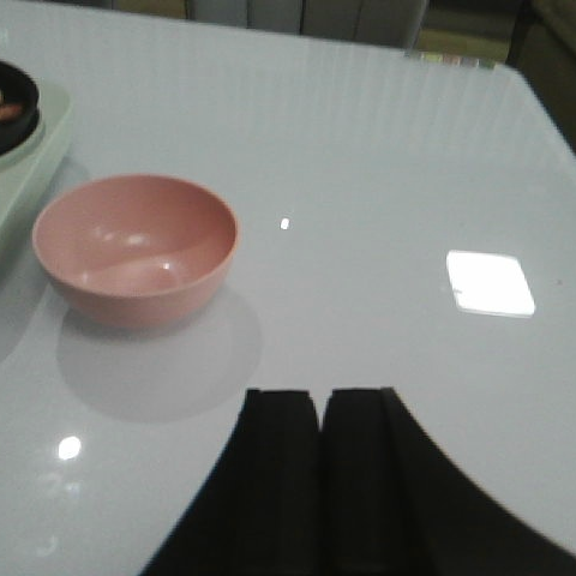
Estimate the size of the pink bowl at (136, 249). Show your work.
Real size ~ 12.4 cm
Edges: (35, 251), (234, 251)
Size in pixels = 234 - 35 = 199 px
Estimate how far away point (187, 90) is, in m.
0.704
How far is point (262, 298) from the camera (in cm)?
45.3
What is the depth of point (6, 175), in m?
0.428
